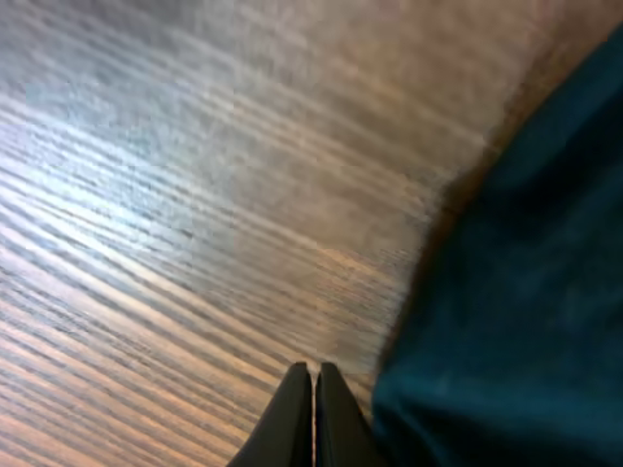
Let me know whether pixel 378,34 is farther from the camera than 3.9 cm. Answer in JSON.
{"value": true}

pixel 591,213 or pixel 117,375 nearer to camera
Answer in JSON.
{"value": "pixel 591,213"}

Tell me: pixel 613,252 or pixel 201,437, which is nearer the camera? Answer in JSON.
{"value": "pixel 613,252"}

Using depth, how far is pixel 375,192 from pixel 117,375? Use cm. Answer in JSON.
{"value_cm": 8.9}

